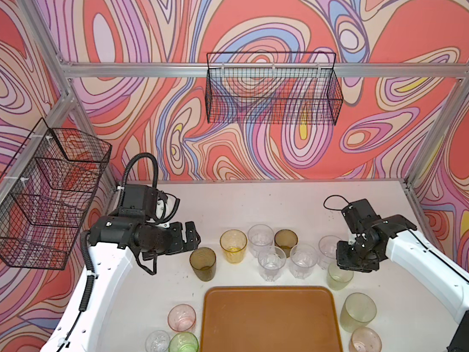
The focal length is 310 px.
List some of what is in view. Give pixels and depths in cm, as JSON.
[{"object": "clear glass", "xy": [303, 257], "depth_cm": 96.9}, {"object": "clear glass", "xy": [260, 237], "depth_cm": 103.9}, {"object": "small clear glass", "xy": [157, 342], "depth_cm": 81.6}, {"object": "bright green glass", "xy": [183, 347], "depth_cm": 83.4}, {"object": "clear glass", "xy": [271, 259], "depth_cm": 97.8}, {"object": "brown plastic tray", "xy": [253, 336], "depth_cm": 85.5}]
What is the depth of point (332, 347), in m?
0.844
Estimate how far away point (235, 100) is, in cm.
101.6
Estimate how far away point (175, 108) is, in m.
1.029
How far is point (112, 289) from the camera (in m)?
0.474
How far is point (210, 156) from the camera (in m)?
1.184
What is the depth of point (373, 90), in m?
0.998
